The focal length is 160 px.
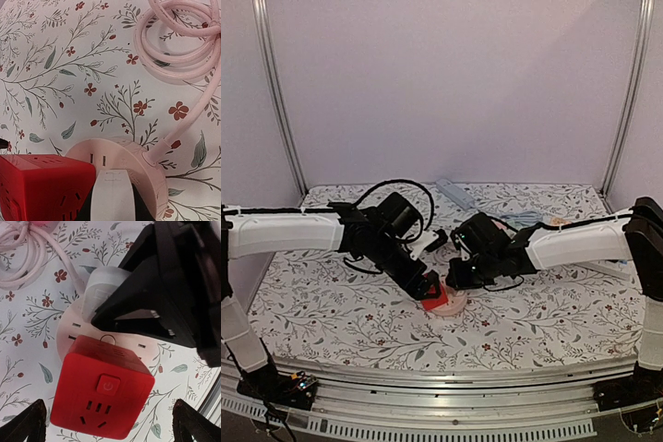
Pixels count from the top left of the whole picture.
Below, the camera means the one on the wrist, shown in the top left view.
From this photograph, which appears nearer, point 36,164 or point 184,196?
point 36,164

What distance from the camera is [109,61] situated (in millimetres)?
162

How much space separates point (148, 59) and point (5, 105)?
0.809 feet

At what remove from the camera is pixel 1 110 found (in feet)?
0.797

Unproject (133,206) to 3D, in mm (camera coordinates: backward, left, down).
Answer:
(-63, -11, 45)

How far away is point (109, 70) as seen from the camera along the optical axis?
0.160 m

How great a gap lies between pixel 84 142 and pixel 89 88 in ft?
0.222

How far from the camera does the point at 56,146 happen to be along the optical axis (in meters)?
0.178

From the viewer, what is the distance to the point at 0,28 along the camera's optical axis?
309mm

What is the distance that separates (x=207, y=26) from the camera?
12.3 centimetres

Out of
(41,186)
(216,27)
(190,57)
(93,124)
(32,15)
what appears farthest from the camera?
(32,15)

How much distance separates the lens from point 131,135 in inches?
5.65

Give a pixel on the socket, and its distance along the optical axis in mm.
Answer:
[124, 151], 104 mm

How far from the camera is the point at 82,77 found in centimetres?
17.3

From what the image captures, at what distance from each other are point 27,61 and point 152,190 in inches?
9.73

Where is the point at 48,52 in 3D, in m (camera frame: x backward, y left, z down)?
(-0.204, 0.090, -0.083)

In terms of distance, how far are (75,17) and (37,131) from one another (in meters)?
0.167

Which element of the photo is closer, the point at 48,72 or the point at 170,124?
the point at 170,124
